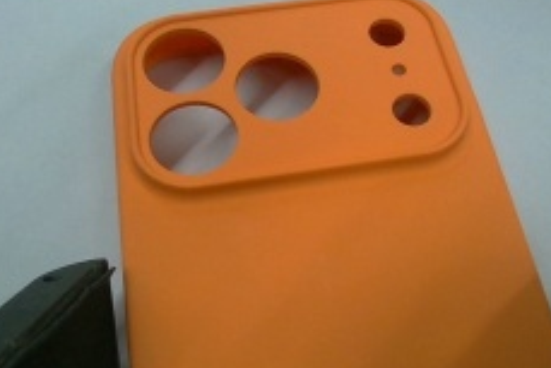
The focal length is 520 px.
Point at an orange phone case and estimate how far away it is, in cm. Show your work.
Position in the image: (316, 289)
Opposite edges: (129, 296), (532, 263)
Size in pixels = sqrt((532 - 129)**2 + (296 - 263)**2) = 404 px
True size ~ 6.7 cm
Depth = focal length * true size / size in pixels = 520 * 6.7 / 404 = 8.6 cm
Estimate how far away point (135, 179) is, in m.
0.091
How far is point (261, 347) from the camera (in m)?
0.081
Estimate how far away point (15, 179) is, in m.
0.110
